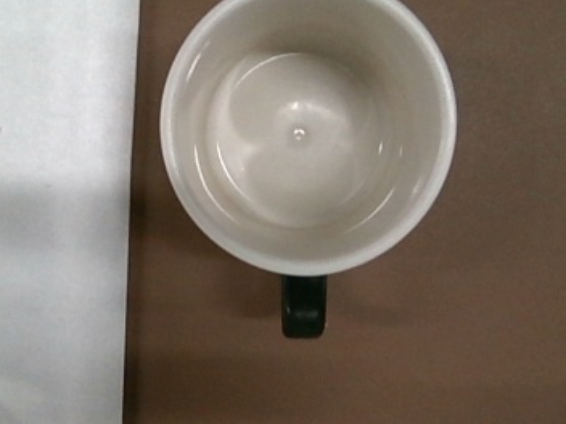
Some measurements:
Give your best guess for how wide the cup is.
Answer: 9.5 cm
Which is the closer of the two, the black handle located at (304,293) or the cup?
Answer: the black handle
